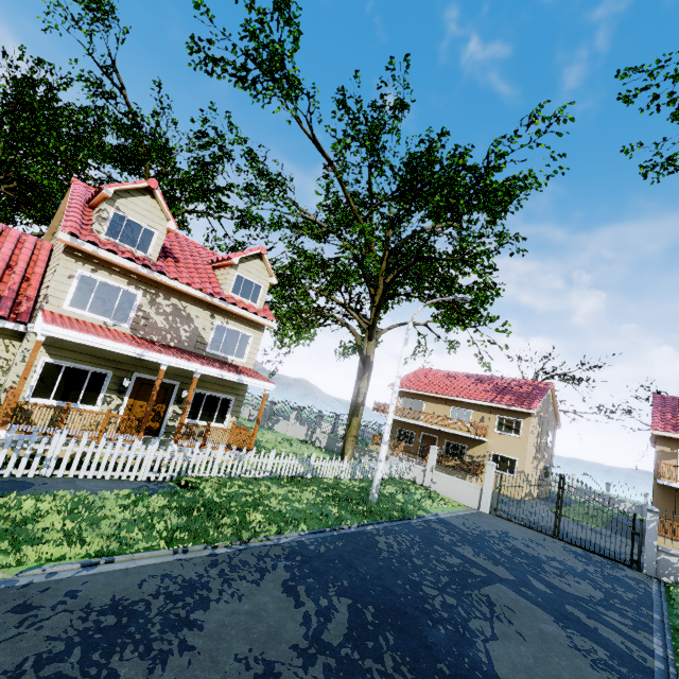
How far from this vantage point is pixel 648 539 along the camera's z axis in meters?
13.6

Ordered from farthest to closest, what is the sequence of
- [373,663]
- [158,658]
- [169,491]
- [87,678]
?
1. [169,491]
2. [373,663]
3. [158,658]
4. [87,678]

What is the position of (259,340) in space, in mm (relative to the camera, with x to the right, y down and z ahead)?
(-3856, 26, 16344)

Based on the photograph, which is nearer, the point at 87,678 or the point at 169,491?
the point at 87,678

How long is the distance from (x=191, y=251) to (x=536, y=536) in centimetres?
2048

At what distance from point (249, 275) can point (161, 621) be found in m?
13.2

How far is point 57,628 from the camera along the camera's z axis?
416 centimetres

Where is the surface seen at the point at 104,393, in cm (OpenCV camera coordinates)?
(-820, 187, 1184)

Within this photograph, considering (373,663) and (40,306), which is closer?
(373,663)

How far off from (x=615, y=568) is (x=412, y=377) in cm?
2430

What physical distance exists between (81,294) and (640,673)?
55.6ft

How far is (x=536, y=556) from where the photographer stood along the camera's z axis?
12.0 metres

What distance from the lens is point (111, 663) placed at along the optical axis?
3.87 m

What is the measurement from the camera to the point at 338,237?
887 inches

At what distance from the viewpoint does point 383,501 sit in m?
13.9

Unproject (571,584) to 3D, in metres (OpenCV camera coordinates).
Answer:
(6.92, 7.30, 10.13)

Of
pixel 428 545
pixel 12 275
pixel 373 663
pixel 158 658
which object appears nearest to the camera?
pixel 158 658

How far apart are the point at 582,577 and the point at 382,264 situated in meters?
17.2

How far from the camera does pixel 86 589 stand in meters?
4.96

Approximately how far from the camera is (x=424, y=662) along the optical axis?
516cm

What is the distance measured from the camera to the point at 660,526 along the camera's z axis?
66.8 feet

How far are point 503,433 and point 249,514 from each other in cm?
2433

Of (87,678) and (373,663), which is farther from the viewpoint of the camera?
(373,663)
